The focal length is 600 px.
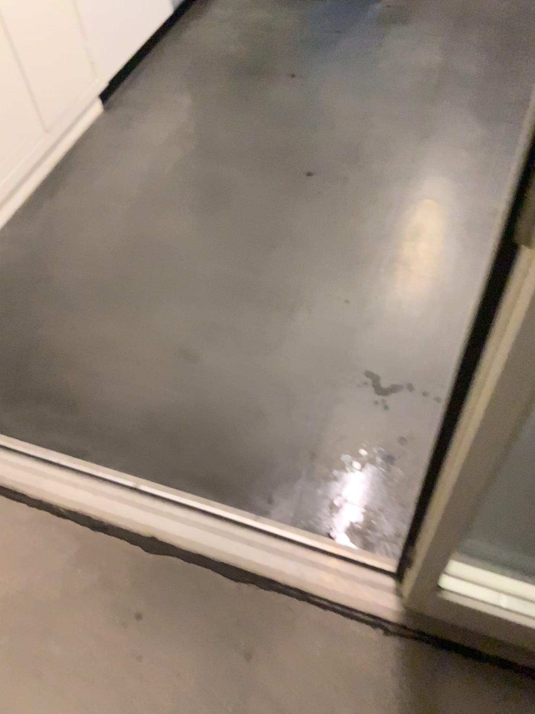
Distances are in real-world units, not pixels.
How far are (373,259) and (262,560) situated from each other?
0.91m

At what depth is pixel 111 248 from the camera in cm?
180

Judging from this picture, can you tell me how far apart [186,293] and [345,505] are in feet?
2.43

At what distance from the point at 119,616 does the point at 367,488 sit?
56 cm

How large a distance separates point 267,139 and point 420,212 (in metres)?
0.63

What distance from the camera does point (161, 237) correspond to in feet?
5.95

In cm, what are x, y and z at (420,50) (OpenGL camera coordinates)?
(61, 119, -238)

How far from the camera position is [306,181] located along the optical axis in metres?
1.93

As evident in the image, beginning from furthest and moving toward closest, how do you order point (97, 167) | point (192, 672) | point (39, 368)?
point (97, 167) > point (39, 368) > point (192, 672)

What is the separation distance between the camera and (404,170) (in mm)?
1924

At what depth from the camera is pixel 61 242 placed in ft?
6.03

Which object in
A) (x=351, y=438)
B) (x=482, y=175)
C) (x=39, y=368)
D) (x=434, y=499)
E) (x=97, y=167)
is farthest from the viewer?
(x=97, y=167)

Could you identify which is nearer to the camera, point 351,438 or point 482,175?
point 351,438

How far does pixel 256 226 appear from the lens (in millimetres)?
1814

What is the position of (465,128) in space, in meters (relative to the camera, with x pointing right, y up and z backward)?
(0.68, 0.75, -2.04)

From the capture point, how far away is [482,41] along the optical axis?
2.39 m

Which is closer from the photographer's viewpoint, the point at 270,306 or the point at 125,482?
the point at 125,482

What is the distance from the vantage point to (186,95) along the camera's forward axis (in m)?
2.32

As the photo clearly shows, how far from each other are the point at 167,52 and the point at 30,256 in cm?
126

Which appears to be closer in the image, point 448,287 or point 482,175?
point 448,287

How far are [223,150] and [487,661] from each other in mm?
1692

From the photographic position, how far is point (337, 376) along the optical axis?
1457 mm

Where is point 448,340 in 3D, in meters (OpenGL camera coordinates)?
(0.46, 0.02, -1.51)
